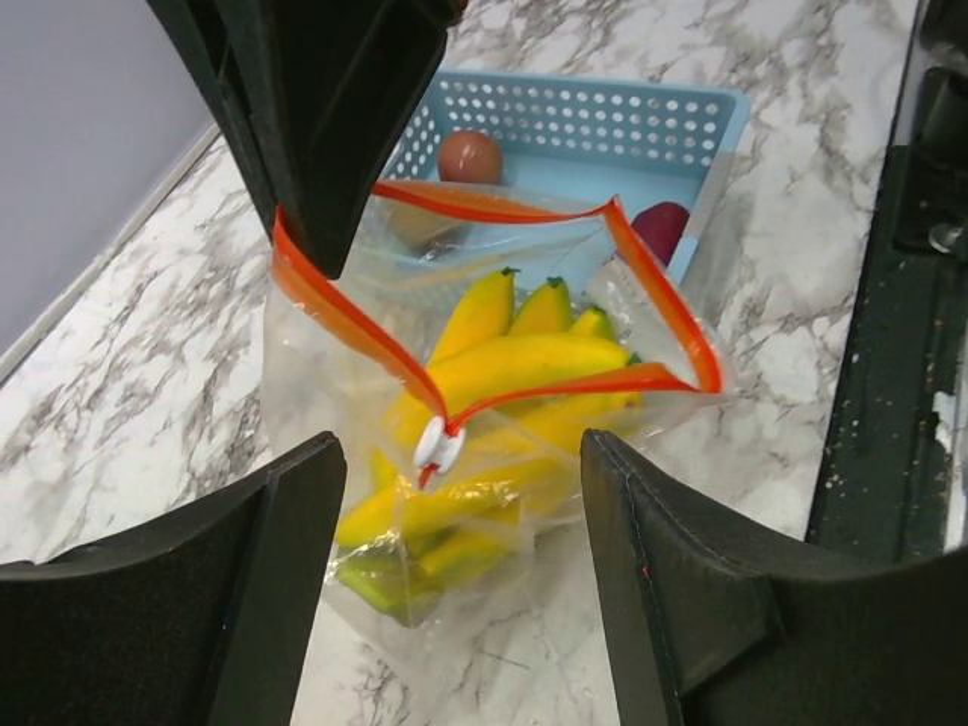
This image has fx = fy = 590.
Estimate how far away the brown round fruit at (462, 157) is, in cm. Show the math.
Physical size ≈ 5.4 cm
Edge pixels: (437, 157), (501, 157)
Apparent size = 501 - 437 = 64 px
Distance = focal length * physical size / apparent size = 590 * 5.4 / 64 = 49.8 cm
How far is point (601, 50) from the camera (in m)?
0.625
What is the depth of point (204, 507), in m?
0.094
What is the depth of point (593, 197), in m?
0.513
